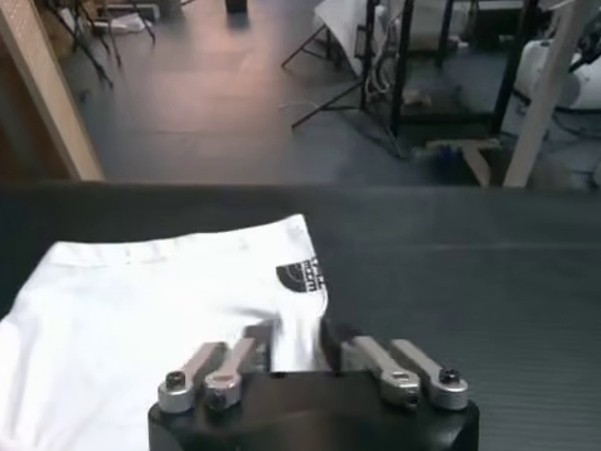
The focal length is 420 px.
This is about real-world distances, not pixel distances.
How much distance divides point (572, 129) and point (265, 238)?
2056mm

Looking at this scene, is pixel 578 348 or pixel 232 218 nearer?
pixel 578 348

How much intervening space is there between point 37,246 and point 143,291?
0.251ft

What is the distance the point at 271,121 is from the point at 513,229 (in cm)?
187.4

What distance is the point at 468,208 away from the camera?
0.278 metres

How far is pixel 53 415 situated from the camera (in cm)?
22.3

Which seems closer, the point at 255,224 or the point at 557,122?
the point at 255,224

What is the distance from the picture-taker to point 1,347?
0.773 ft

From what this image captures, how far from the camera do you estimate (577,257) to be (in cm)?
24.3

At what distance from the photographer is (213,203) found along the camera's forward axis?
0.289m

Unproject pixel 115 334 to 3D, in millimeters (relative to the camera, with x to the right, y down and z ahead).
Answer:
(-115, 67, 248)

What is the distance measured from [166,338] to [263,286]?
0.068m

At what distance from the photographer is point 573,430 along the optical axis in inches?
6.78

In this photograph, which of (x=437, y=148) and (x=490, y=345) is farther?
(x=437, y=148)

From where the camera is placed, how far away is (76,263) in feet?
0.863

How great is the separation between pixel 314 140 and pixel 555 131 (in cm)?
105.3

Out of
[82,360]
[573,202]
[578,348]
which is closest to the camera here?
[578,348]

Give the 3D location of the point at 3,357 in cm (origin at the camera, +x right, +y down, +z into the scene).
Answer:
(-17.7, 7.8, 23.4)

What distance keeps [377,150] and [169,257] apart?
5.307 feet

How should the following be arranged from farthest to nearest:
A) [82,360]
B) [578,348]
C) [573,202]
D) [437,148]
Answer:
1. [437,148]
2. [573,202]
3. [82,360]
4. [578,348]

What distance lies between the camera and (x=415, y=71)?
7.872 ft

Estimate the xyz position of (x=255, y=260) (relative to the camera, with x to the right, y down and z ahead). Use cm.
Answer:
(-3.1, 2.3, 27.4)

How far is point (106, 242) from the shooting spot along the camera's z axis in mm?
272
